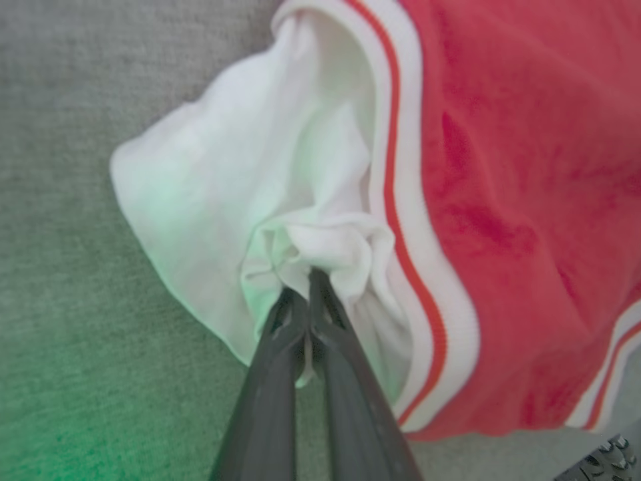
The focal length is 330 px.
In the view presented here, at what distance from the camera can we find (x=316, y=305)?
0.080m

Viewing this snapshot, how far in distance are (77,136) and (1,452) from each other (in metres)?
0.072

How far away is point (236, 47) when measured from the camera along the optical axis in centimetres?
8.1

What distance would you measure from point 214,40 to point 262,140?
2.8 cm

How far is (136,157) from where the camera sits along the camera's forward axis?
0.231ft

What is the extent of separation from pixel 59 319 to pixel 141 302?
0.017 meters

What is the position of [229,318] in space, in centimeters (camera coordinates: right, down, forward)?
(-2.3, 2.0, 8.3)

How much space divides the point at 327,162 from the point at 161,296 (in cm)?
5.4

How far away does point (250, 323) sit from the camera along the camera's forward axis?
0.279 feet

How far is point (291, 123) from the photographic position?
0.278 feet

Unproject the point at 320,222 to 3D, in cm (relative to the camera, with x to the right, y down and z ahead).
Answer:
(0.0, -0.5, 8.6)

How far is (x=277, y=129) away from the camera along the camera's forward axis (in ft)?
0.271

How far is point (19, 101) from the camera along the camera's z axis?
6.5cm

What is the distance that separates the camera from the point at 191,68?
77 mm

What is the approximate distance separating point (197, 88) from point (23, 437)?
90 mm

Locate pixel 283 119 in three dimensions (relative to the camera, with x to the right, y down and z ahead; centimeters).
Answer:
(-1.0, -3.1, 8.3)

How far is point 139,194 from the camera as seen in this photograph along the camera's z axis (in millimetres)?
70

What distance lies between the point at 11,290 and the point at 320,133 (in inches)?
3.17

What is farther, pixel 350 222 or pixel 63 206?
pixel 350 222
